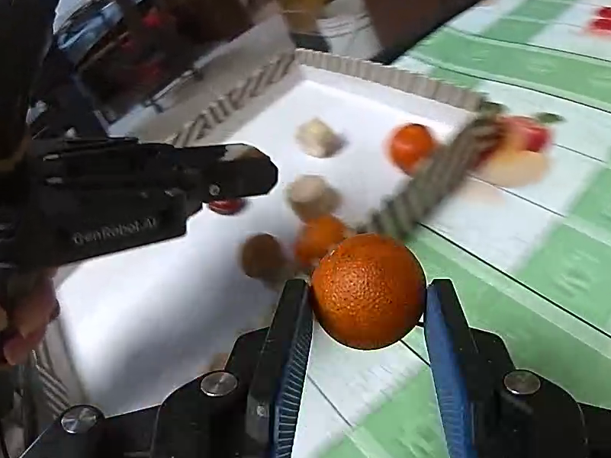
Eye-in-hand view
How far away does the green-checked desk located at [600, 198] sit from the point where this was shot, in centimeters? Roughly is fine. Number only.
23
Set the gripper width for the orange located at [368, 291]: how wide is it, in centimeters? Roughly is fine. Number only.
3
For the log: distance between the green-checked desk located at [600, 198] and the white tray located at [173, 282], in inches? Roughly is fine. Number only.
11
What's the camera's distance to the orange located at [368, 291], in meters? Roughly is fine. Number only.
0.11
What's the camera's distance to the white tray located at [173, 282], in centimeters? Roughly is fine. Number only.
30
